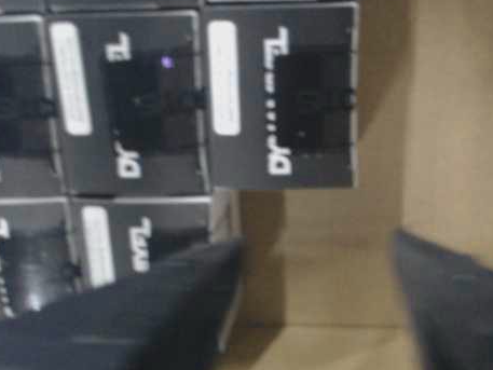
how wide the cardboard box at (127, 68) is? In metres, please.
0.047 meters
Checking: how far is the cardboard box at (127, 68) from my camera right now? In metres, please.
0.217 meters
